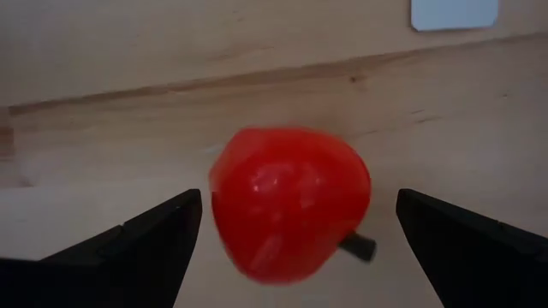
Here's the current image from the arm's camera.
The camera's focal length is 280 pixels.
Query: Which side of the red toy tomato at (x=289, y=180), right or left in the image, would need padding to protect it from a sideways knock against the small white block at (x=437, y=14)?
Result: right
Query: If the gripper pulled the small white block at (x=437, y=14) sideways toward itself, which way would the small white block at (x=437, y=14) slide, right or left, from the camera's view?
Result: left
